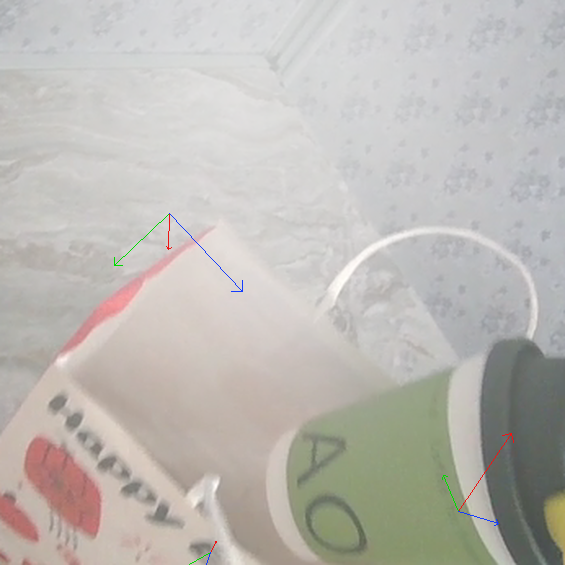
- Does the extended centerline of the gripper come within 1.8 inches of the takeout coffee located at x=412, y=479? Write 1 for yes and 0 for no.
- 0
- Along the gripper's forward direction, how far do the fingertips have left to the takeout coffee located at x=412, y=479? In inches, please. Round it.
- About 4 inches.
